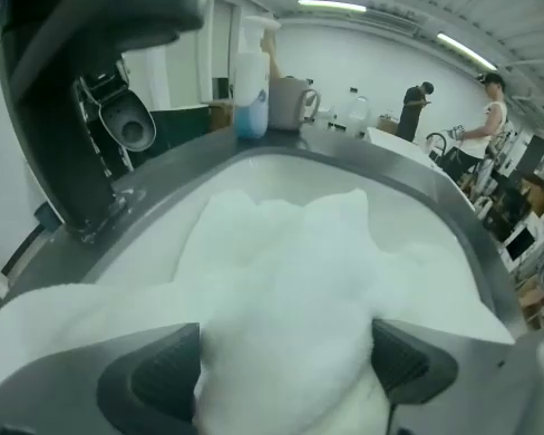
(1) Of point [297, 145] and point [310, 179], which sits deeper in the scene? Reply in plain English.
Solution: Point [297, 145].
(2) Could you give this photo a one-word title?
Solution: Workshop
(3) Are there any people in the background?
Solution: Yes, two people are standing in the background.
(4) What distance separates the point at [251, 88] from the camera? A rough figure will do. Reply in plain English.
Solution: About 8 in.
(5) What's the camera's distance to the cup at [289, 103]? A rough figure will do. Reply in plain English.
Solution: Maybe 10 in.
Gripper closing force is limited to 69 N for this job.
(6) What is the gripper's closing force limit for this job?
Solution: The gripper's closing force limit is 69 N.
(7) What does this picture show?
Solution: A gripper is at a soft white cloth in a light-colored basin with a dark rim, with a pump bottle and a mug behind it and two people in the background of the room.
